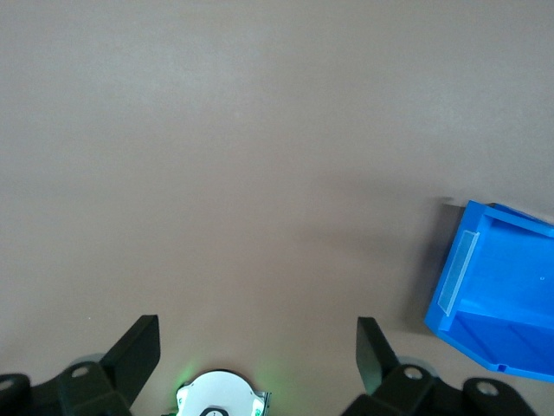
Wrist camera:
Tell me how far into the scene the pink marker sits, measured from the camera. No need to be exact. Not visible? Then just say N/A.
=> N/A
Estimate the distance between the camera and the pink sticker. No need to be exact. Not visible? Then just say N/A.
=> N/A
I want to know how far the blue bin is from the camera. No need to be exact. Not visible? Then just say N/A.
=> It's about 64cm away.
